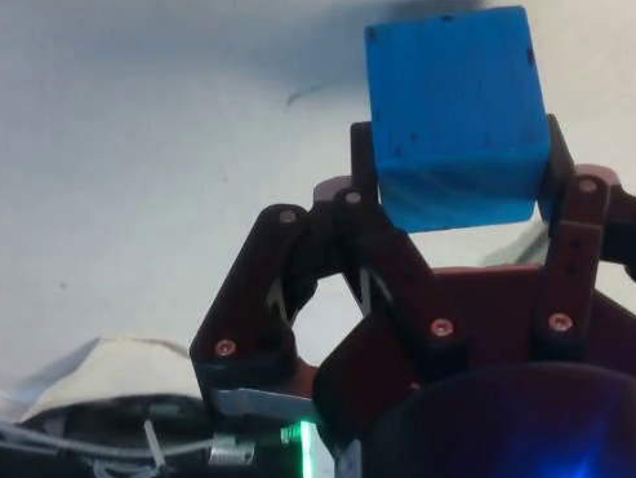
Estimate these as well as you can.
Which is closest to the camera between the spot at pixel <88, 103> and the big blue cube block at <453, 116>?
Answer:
The big blue cube block at <453, 116>
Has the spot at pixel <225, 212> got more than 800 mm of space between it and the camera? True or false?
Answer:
False
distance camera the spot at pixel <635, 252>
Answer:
19 cm
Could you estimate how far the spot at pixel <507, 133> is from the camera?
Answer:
21 cm
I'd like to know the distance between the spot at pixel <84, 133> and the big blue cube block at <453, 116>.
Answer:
17 cm
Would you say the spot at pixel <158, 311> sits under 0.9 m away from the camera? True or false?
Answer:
True
